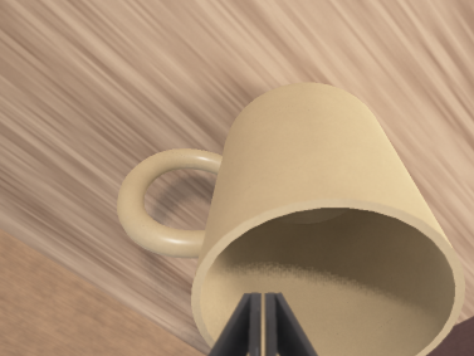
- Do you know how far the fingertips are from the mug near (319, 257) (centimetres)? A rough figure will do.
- 12 centimetres.
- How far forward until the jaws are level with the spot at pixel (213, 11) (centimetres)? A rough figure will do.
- 13 centimetres from the fingertips.
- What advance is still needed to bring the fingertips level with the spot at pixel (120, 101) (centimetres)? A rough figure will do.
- Still 13 centimetres.
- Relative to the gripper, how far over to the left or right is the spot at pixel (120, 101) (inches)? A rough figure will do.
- Something like 3 inches to the left.
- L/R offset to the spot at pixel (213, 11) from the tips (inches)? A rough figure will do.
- Roughly 1 inch to the left for the spot at pixel (213, 11).
